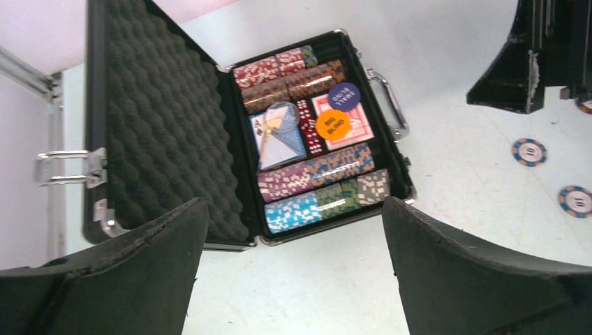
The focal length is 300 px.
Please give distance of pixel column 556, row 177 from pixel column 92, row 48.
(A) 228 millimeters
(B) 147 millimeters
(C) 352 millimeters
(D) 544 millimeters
(D) 544 millimeters
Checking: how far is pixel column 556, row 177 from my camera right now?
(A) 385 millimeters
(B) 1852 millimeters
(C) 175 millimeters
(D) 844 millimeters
(A) 385 millimeters
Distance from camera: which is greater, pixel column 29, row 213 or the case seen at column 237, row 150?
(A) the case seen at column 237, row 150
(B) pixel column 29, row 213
(B) pixel column 29, row 213
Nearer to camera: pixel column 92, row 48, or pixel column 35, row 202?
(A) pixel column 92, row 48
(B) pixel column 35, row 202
(A) pixel column 92, row 48
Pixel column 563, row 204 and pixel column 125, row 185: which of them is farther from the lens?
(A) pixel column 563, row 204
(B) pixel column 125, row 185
(A) pixel column 563, row 204
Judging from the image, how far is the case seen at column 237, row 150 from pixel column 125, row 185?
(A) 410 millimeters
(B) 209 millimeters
(B) 209 millimeters
